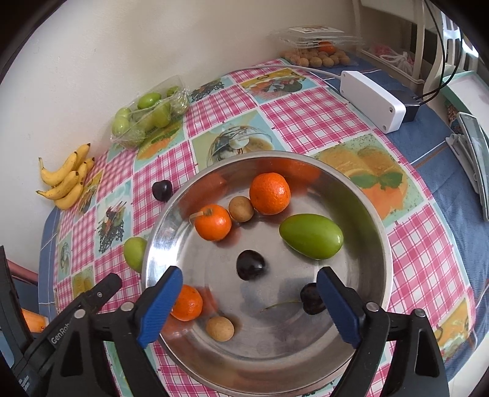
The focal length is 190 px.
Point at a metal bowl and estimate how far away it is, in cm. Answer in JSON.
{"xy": [281, 350], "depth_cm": 13.7}
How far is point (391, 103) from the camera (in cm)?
15.0
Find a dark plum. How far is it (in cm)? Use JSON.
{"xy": [313, 305], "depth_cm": 13.1}
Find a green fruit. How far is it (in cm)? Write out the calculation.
Pixel: (313, 234)
Endpoints: (301, 253), (321, 215)
Span in pixels = sqrt((321 - 301)^2 + (253 - 215)^2) = 43 px
Real span ≈ 3.5 cm
Distance from the camera = focal length * real span / span in pixels = 190 * 3.5 / 43 = 15.5 cm
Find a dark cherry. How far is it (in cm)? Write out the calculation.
Pixel: (250, 264)
Endpoints: (236, 271), (263, 257)
Span in pixels = sqrt((263 - 236)^2 + (271 - 257)^2) = 30 px
Real span ≈ 2.6 cm
Distance from the camera = focal length * real span / span in pixels = 190 * 2.6 / 30 = 16.5 cm
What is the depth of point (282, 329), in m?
0.146
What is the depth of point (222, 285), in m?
0.178
